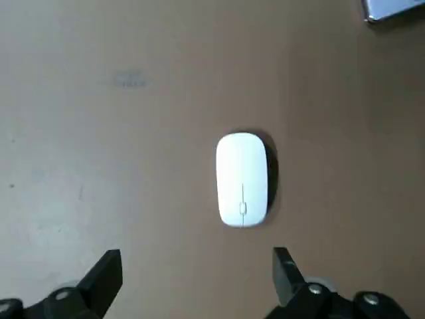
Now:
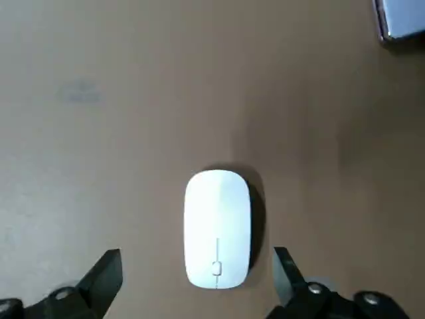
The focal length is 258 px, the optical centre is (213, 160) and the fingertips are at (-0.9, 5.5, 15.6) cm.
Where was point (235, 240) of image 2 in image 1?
[255, 185]
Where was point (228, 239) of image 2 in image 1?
[251, 184]
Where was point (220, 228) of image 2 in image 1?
[244, 177]
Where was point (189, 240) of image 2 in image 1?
[221, 187]
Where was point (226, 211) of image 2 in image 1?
[248, 163]
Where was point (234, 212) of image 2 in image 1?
[254, 165]
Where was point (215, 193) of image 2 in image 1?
[239, 150]
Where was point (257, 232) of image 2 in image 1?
[273, 177]
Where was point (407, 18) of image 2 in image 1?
[384, 4]
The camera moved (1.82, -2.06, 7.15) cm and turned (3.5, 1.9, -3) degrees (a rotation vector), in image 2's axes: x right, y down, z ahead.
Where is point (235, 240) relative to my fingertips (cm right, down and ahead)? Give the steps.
Same point in image 1: (255, 185)
Lens distortion: small
Without the rotation = (255, 185) rotated by (-3.5, -1.9, 3) degrees = (245, 203)
Parallax in y = 203 - 240 = -37 px
Pixels from centre = 203 - 160 = 43 px
Depth = (focal length * move down - pixels from centre * move ahead) / parallax = (258 * (-2.06) - 43 * 7.15) / (-37) = (-531.48 - 307.45) / (-37) = -838.93 / (-37) = 22.7 cm
Right of the camera = (x - centre x) * depth / focal length = (235 - 213) * 22.7 / 258 = 1.9 cm
Down from the camera = (y - centre y) * depth / focal length = (240 - 160) * 22.7 / 258 = 7.0 cm
From the fingertips = (right, down, depth) - fingertips = (1.9, 7.0, 22.7) - (-0.9, 5.5, 15.6) = (2.8, 1.5, 7.1) cm
Between the fingers? no
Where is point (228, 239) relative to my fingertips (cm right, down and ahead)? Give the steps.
Same point in image 1: (251, 184)
Lens distortion: small
Without the rotation = (251, 184) rotated by (-3.5, -1.9, 3) degrees = (241, 202)
Parallax in y = 202 - 239 = -37 px
Pixels from centre = 202 - 160 = 42 px
Depth = (focal length * move down - pixels from centre * move ahead) / parallax = (258 * (-2.06) - 42 * 7.15) / (-37) = (-531.48 - 300.3) / (-37) = -831.78 / (-37) = 22.5 cm
Right of the camera = (x - centre x) * depth / focal length = (228 - 213) * 22.5 / 258 = 1.3 cm
Down from the camera = (y - centre y) * depth / focal length = (239 - 160) * 22.5 / 258 = 6.9 cm
From the fingertips = (right, down, depth) - fingertips = (1.3, 6.9, 22.5) - (-0.9, 5.5, 15.6) = (2.2, 1.4, 6.9) cm
Between the fingers? no
